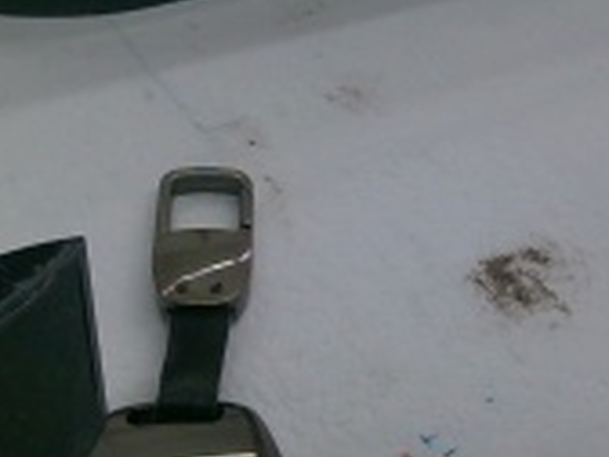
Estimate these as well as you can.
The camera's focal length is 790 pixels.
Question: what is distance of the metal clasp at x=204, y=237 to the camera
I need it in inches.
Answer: 6.9

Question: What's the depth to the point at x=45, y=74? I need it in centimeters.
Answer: 22.1

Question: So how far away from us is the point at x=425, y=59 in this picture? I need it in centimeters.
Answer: 23.8

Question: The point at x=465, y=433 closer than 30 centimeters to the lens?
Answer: yes

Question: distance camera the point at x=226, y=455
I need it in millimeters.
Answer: 130

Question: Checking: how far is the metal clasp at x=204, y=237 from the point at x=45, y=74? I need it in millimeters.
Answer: 79

